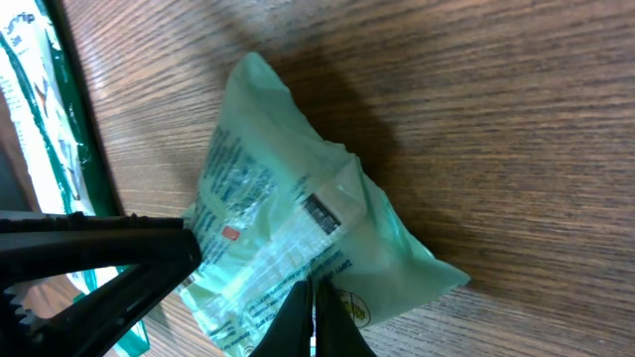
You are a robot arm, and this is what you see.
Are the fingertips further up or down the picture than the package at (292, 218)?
down
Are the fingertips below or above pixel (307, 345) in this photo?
above
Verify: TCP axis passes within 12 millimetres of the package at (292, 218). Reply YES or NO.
NO
